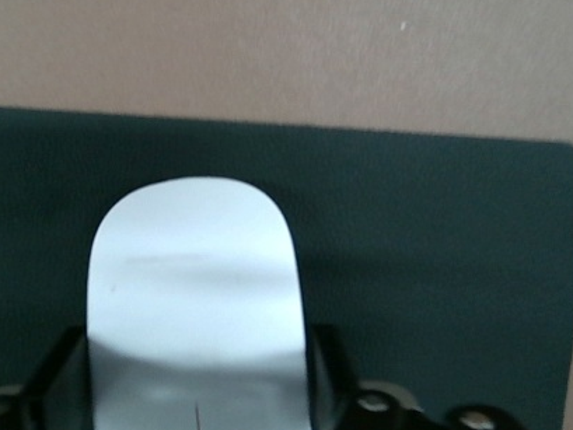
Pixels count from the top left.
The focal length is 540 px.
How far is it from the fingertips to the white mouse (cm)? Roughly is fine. Close to 3 cm.
